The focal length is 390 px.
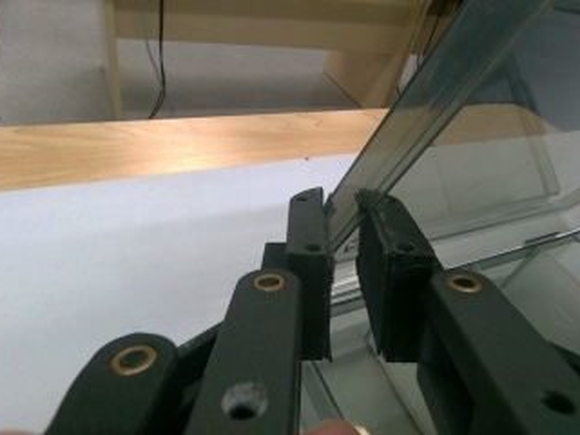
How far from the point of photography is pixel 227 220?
0.774ft

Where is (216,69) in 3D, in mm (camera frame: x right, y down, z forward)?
(-380, -767, 2052)

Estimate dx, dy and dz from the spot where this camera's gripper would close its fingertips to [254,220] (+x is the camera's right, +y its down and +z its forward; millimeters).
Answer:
(-34, 0, 129)

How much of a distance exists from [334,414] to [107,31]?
145.9 centimetres

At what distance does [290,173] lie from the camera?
11.15 inches

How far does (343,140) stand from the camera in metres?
0.38

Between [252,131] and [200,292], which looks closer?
[200,292]

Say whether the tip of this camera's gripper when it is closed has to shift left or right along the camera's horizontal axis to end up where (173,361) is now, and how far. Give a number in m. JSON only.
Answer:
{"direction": "left", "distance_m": 0.030}

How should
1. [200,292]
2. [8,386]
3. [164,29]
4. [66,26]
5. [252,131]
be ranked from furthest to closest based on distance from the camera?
[66,26], [164,29], [252,131], [200,292], [8,386]

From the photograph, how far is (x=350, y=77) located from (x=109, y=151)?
190.0cm

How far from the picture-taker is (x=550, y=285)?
200mm

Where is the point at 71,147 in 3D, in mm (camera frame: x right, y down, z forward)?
(-160, -51, 292)

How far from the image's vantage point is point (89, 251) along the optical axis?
201 mm

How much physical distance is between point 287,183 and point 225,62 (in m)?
2.06

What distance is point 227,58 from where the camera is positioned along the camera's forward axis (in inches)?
85.78

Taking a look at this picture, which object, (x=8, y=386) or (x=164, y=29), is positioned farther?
(x=164, y=29)

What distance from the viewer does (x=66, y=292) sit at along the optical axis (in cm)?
18.2

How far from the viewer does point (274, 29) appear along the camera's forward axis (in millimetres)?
1455

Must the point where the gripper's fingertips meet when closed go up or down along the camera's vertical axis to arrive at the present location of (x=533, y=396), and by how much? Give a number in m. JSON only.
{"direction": "down", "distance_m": 0.019}

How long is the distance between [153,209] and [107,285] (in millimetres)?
57

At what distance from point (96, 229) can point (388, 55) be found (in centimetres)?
177.6

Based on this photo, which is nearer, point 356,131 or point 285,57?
point 356,131

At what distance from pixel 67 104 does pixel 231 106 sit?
656 mm

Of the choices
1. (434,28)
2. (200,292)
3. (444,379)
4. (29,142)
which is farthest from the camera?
(434,28)

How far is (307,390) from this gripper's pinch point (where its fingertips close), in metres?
0.06

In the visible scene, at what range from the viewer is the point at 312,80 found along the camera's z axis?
215.3 centimetres

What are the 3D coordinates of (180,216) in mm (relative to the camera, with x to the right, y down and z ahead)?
(-63, -1, 230)
